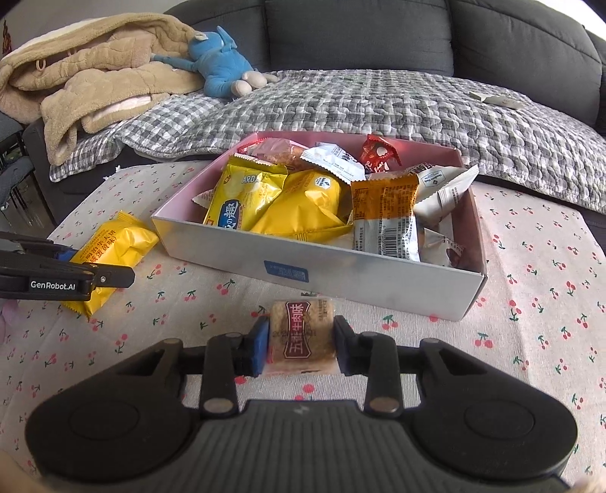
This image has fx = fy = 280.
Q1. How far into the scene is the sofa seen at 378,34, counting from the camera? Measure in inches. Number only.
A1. 23.0

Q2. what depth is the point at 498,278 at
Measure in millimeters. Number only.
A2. 188

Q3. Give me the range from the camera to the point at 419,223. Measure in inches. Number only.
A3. 8.4

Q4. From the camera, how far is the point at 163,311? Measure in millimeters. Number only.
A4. 205

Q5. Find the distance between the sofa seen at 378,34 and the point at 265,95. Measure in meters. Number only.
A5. 0.457

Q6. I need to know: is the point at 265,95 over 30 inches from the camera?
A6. No

